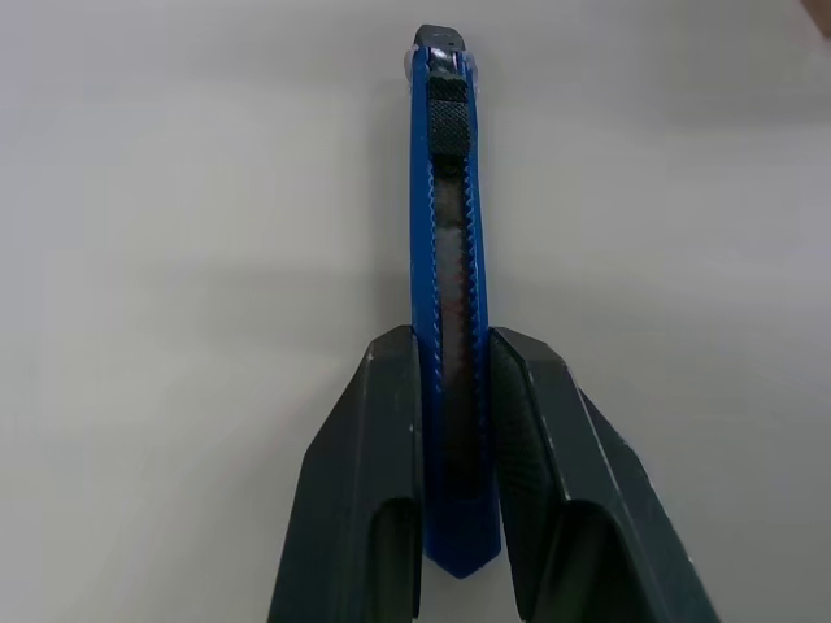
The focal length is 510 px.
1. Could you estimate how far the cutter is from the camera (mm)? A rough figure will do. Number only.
98
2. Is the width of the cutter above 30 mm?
No
